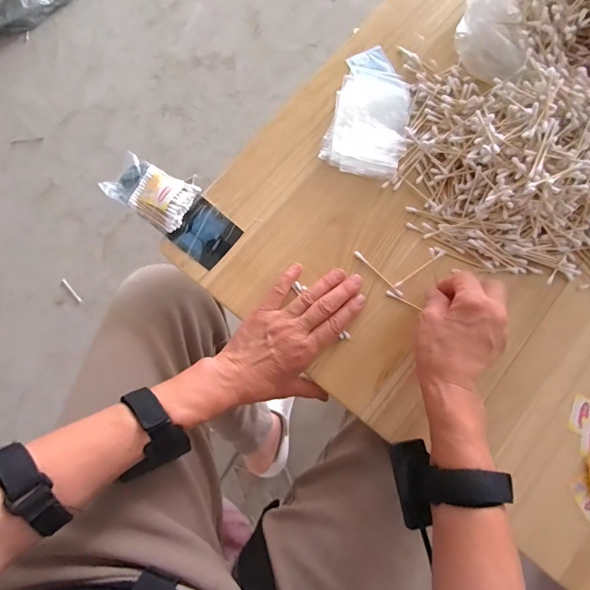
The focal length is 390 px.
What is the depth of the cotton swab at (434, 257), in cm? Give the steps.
Opposite edges: (394, 287), (444, 250)
Real size ≈ 7.0 cm
Size in the image = sqrt((444 - 394)^2 + (287 - 250)^2) = 62 px
Depth = focal length * real size / size in the image = 390 * 7.0 / 62 = 44.0 cm
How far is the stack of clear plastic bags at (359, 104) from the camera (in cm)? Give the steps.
Opposite edges: (379, 46), (343, 171)
Real size ≈ 15.7 cm
Size in the image = sqrt((379 - 343)^2 + (171 - 46)^2) = 130 px
Depth = focal length * real size / size in the image = 390 * 15.7 / 130 = 47.1 cm
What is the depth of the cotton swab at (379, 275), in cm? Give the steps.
Opposite edges: (354, 251), (401, 296)
Real size ≈ 7.4 cm
Size in the image = sqrt((401 - 354)^2 + (296 - 251)^2) = 65 px
Depth = focal length * real size / size in the image = 390 * 7.4 / 65 = 44.4 cm
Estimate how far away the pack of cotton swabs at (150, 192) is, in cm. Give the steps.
Opposite edges: (98, 183), (173, 232)
Real size ≈ 10.6 cm
Size in the image = sqrt((173 - 98)^2 + (232 - 183)^2) = 90 px
Depth = focal length * real size / size in the image = 390 * 10.6 / 90 = 45.9 cm
